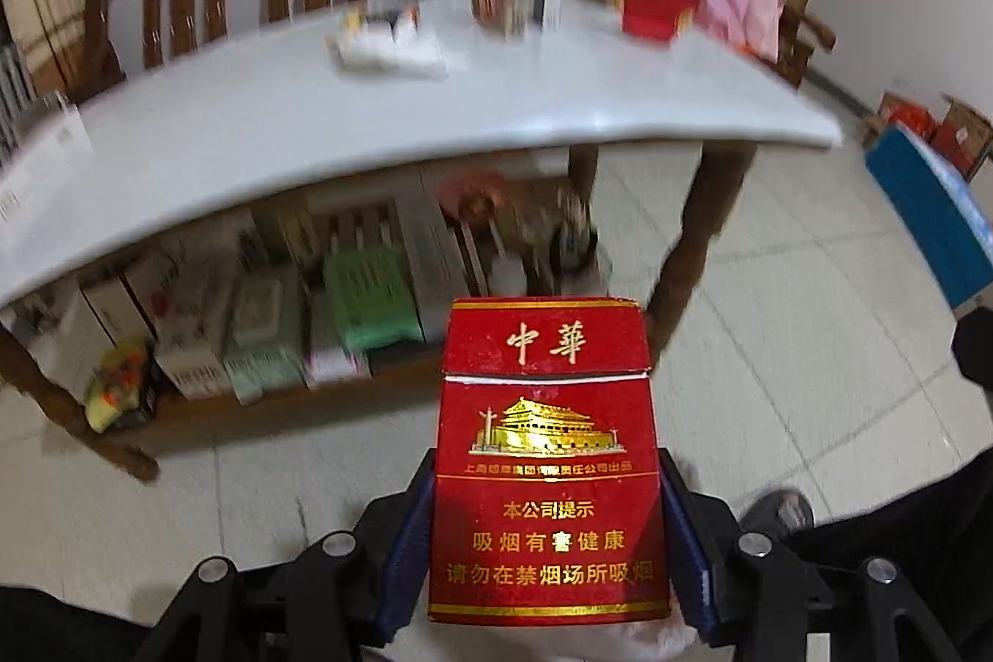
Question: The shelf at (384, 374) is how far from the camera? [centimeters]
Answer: Approximately 53.1 cm.

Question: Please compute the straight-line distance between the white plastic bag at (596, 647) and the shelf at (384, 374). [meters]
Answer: Approximately 0.391 m.

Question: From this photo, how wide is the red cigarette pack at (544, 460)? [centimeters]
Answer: Approximately 5.4 cm.

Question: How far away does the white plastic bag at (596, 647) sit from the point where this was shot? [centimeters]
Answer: Approximately 33.1 cm.

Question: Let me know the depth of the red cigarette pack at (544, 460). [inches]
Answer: Approximately 4.1 in.

